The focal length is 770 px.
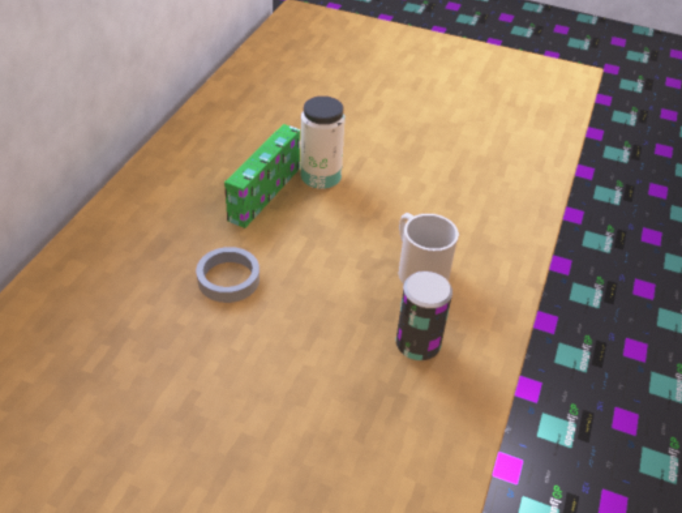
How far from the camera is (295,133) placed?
1.331 meters

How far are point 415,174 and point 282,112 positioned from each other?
310 millimetres

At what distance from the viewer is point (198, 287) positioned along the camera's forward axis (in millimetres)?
1183

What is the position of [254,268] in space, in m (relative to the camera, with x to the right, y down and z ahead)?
(-0.133, 0.018, 1.185)

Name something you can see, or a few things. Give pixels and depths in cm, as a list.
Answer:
- jar [322,141]: 128.4 cm
- mug [427,236]: 121.7 cm
- box [262,175]: 126.8 cm
- can [423,315]: 103.0 cm

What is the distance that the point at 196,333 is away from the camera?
112.0 centimetres

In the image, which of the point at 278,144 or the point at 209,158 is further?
the point at 209,158

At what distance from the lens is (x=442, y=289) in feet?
3.403

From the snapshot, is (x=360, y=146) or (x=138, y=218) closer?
(x=138, y=218)

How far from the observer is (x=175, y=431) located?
1.003 meters

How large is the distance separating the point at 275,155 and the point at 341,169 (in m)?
0.130

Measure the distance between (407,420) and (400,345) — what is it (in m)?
0.114

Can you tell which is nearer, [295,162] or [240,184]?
[240,184]

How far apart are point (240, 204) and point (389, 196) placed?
27.2 cm

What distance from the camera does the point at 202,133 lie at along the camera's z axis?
146.4 cm

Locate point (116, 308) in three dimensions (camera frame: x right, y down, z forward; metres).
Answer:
(-0.335, 0.078, 1.146)

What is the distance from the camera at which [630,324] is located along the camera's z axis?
6.511 ft

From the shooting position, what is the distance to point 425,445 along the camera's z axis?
1.006m
